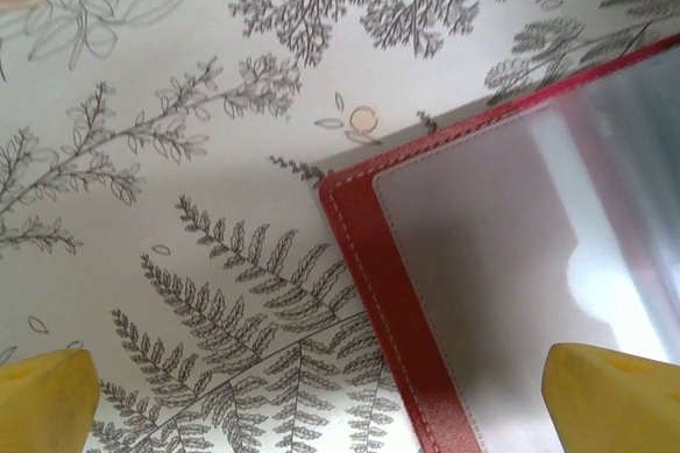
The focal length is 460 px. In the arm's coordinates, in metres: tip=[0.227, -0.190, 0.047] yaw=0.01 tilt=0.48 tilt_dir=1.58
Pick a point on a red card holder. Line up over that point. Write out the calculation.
Red card holder: at (443, 391)
Spot straight below the gripper: (319, 325)
Error right in the image: about 0.034 m
Error up in the image: about -0.019 m
Image right, in the arm's axes = (cos(yaw), sin(yaw)) = (cos(0.01), sin(0.01)) = (1.000, 0.010)
Image up, in the arm's axes = (-sin(yaw), cos(yaw)) = (-0.010, 1.000)
Move = error right * image right + error up * image up = 0.034 * (1.000, 0.010) + (-0.019) * (-0.010, 1.000) = (0.034, -0.019) m
Target = tip + move = (0.227, -0.190) + (0.034, -0.019) = (0.261, -0.209) m
Length of the move = sqrt(0.034^2 + (-0.019)^2) = 0.039 m
Lined up already (within 0.02 m)? 0.039 >= 0.02, so no
